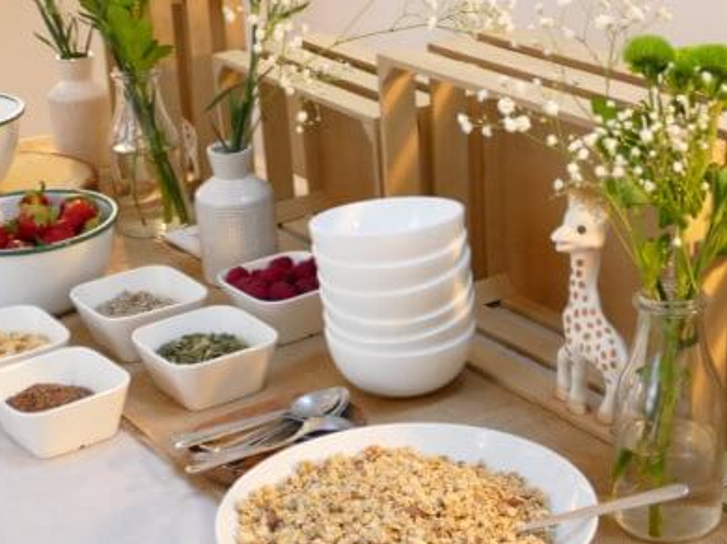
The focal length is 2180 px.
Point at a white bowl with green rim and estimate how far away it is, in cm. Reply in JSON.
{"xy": [32, 263], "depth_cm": 201.1}
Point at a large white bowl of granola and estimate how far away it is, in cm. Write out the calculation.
Pixel: (403, 524)
Edge pixels: (217, 535), (593, 520)
Apparent span = √((593 - 217)² + (535 - 520)²) = 376 px
Physical span ≈ 27.3 cm
Distance from the camera = focal length · physical span / apparent span = 2180 · 27.3 / 376 = 158.3 cm
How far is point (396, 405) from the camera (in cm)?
185.2
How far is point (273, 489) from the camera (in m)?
1.65
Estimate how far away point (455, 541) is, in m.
1.56
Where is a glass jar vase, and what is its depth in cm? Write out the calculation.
Pixel: (670, 423)
Edge pixels: (668, 300), (672, 541)
Apparent span = √((672 - 668)² + (541 - 300)²) = 241 px
Physical span ≈ 17.7 cm
Distance from the camera = focal length · physical span / apparent span = 2180 · 17.7 / 241 = 160.1 cm
